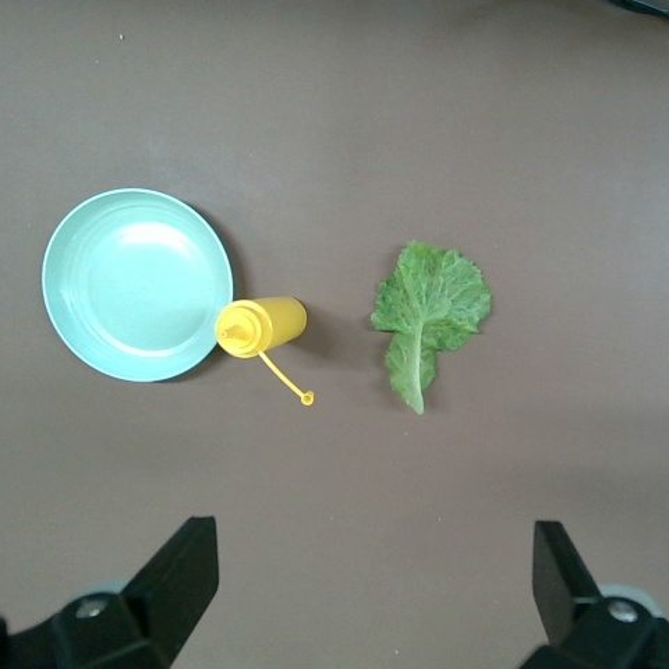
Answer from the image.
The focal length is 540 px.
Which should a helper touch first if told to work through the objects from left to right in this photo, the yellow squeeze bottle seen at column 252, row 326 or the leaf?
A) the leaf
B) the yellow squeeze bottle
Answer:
B
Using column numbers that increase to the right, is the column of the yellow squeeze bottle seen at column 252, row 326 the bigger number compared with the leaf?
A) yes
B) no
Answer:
B
